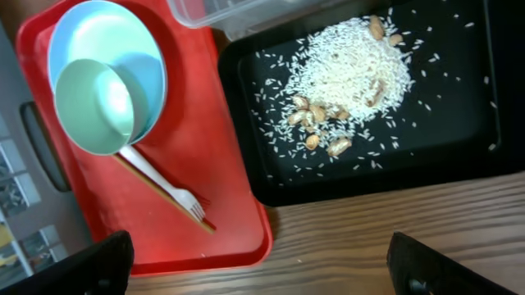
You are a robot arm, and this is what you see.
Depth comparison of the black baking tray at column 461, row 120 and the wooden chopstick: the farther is the wooden chopstick.
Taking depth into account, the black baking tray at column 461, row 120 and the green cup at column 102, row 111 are 0.446 m apart.
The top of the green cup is 0.045 m above the work surface.
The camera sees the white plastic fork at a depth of 0.373 m.
